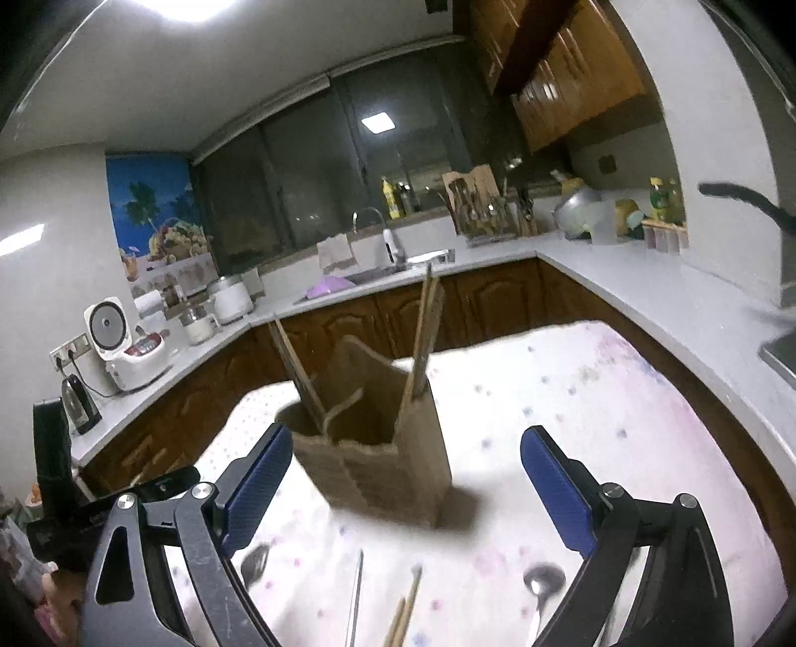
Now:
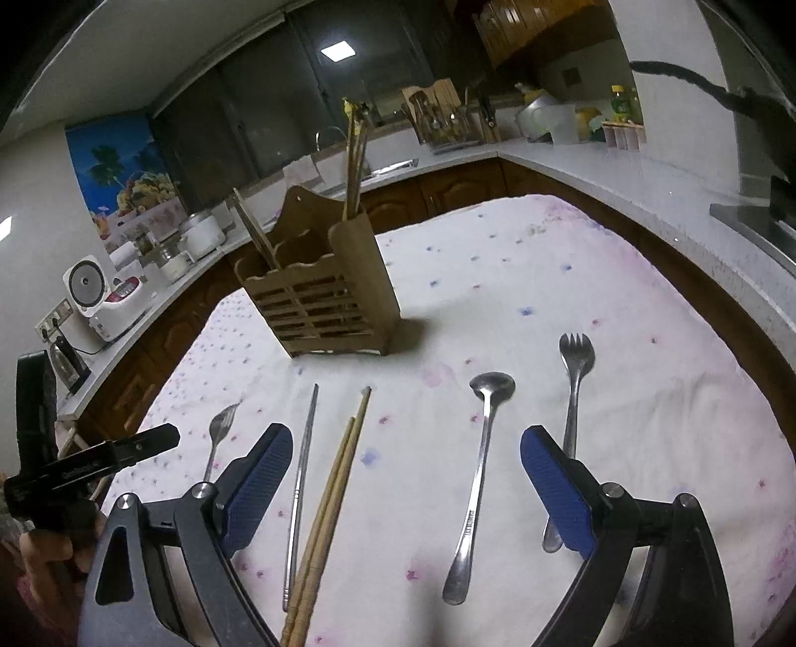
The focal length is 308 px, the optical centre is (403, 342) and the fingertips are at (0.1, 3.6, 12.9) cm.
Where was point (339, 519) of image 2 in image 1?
out of view
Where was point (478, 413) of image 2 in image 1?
[529, 606]
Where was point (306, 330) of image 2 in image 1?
[352, 495]
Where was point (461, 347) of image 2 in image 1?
[515, 532]
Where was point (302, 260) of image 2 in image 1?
[356, 435]
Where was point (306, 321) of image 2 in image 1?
[353, 489]
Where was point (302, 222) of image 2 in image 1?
[355, 381]
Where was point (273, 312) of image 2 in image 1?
[317, 471]
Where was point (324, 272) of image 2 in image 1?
[383, 461]
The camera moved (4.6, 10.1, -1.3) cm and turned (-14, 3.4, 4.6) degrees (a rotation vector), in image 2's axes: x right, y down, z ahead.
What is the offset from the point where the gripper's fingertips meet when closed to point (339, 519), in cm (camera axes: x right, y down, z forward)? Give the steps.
In image 1: out of view, so can't triangulate
Depth ≈ 18.3 cm
Right of the camera ≈ -4.4 cm
Down from the camera ≈ 12.2 cm
Offset = (right, down, depth) - fingertips = (-4.4, 12.2, 18.3) - (0.1, 3.6, 12.9) = (-4.5, 8.6, 5.4) cm
Would closing now pinch that exact spot? no
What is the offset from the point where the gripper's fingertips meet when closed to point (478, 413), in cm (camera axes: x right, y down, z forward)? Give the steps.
In image 1: (529, 606)
Lens distortion: too large to triangulate
Depth ≈ 21.9 cm
Right of the camera ≈ 5.6 cm
Down from the camera ≈ 5.3 cm
Offset = (right, down, depth) - fingertips = (5.6, 5.3, 21.9) - (0.1, 3.6, 12.9) = (5.5, 1.7, 9.0) cm
Would closing now pinch that exact spot? no
